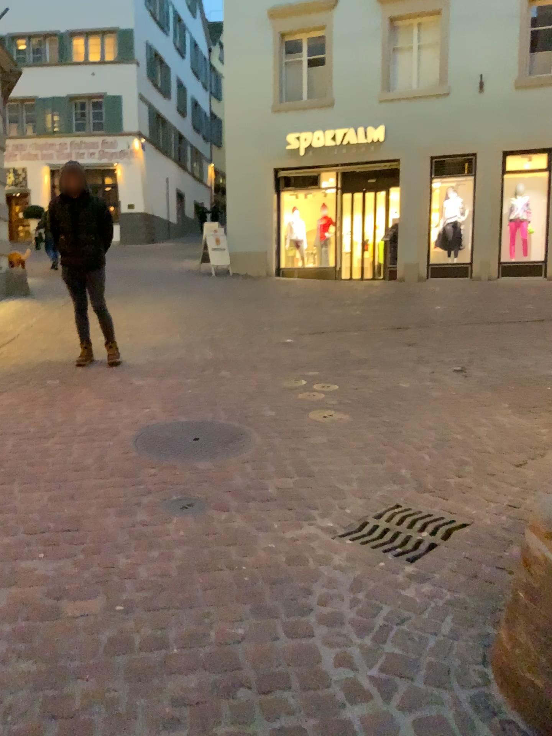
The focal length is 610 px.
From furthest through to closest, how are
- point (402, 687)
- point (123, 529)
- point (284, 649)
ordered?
point (123, 529) → point (284, 649) → point (402, 687)

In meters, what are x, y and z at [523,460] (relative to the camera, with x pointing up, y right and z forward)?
(-0.53, 1.31, 3.22)

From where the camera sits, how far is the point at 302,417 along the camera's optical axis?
13.0 feet

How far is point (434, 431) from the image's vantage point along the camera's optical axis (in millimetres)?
3697

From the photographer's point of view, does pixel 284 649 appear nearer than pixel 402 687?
No

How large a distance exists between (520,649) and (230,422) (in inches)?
99.3

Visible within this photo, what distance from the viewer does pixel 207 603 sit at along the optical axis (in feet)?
6.42

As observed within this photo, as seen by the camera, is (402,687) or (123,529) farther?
(123,529)

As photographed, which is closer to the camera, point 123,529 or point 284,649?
point 284,649

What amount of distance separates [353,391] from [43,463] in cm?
229

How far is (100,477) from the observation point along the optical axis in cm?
298

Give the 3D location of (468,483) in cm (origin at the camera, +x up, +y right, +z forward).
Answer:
(-60, 94, 297)

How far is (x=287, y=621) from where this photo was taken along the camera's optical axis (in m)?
1.87

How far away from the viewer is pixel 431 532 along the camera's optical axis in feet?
8.22

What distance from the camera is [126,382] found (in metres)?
4.72

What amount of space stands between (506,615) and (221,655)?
2.54 ft

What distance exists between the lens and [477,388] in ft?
15.4

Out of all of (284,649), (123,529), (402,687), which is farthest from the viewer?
(123,529)

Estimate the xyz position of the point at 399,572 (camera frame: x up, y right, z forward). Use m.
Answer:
(-0.75, 0.44, 2.17)

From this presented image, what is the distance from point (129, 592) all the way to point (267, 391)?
2609 millimetres

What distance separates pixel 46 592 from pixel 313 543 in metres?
0.99

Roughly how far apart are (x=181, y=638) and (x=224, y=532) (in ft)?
2.32

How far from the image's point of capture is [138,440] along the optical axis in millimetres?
3512
